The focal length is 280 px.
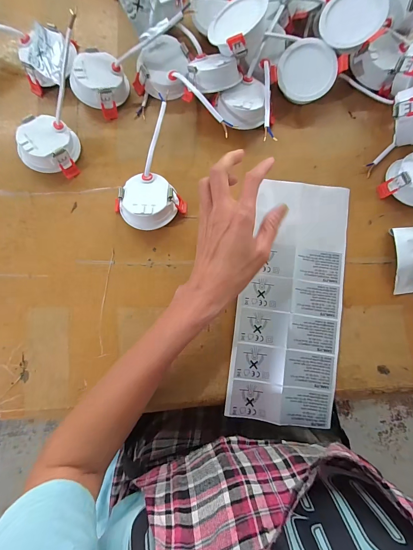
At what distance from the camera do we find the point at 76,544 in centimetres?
18.9

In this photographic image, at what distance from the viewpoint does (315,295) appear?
342 millimetres

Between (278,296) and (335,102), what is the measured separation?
282 millimetres

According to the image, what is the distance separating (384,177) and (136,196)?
1.042ft

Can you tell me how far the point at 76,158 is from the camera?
358 millimetres

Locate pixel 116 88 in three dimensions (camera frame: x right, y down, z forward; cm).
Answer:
(-11.4, -23.6, 34.9)

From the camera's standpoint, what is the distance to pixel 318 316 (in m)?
0.337

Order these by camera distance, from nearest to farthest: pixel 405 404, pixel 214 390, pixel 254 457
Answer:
pixel 254 457 → pixel 214 390 → pixel 405 404

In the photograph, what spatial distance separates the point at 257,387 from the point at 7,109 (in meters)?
0.486

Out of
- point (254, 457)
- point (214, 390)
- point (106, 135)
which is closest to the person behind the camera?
point (254, 457)

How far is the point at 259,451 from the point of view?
26.3cm

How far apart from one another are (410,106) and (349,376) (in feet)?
1.037

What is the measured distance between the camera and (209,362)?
0.332 m

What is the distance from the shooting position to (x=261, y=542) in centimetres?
17.7

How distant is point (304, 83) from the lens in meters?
0.352

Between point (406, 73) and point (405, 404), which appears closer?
point (406, 73)

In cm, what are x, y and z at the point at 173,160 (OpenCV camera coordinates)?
(-4.4, -15.2, 36.5)

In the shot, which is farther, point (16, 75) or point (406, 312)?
point (16, 75)

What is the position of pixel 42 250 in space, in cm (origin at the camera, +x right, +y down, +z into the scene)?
(-20.8, -3.1, 35.0)

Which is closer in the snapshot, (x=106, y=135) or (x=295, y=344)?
(x=295, y=344)

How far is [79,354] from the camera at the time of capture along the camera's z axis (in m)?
0.333

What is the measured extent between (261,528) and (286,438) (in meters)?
0.185

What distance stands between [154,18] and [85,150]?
0.568 ft
